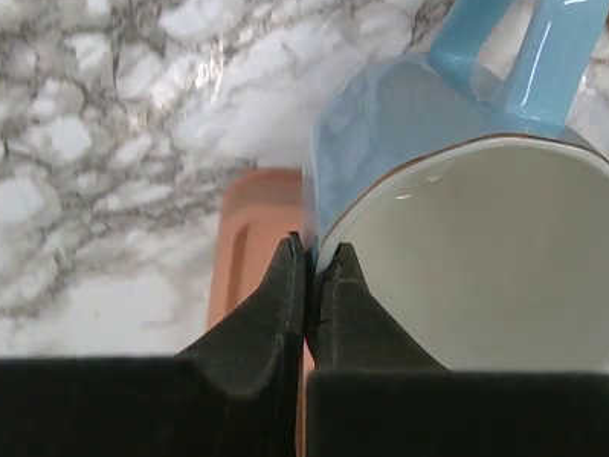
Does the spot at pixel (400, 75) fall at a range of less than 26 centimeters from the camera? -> yep
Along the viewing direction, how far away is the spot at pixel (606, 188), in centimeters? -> It's 12.4 centimeters away.
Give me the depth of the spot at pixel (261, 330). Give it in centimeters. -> Roughly 9.3 centimeters from the viewpoint.
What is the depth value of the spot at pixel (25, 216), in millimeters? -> 312 millimeters, roughly.
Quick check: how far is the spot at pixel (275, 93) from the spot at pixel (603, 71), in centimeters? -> Approximately 16.0 centimeters.
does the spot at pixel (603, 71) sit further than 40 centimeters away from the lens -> nope
